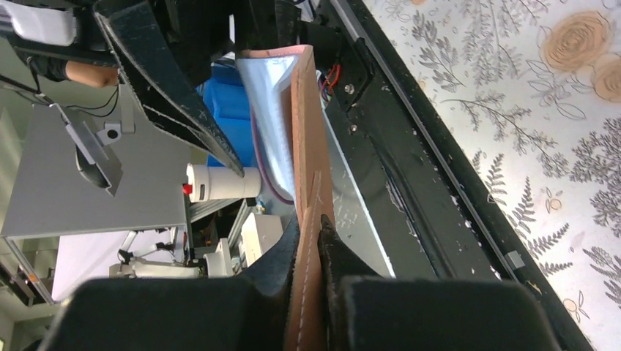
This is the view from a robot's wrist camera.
<question>Compute the depth of the spot at 477,240 in camera coordinates. Tell me briefly.</question>
<answer>It's 28.8 centimetres away.</answer>
<question>Compute the depth of the spot at 201,114 in camera coordinates. Tell me briefly.</question>
<answer>It's 18.9 centimetres away.</answer>
<question>Compute the depth of the spot at 140,186 in camera coordinates. Tell me briefly.</question>
<answer>It's 220.8 centimetres away.</answer>
<question>Compute the depth of the spot at 262,272 in camera coordinates. Tell me briefly.</question>
<answer>It's 7.9 centimetres away.</answer>
<question>Compute the depth of the spot at 258,17 in camera coordinates. Tell me briefly.</question>
<answer>It's 19.8 centimetres away.</answer>
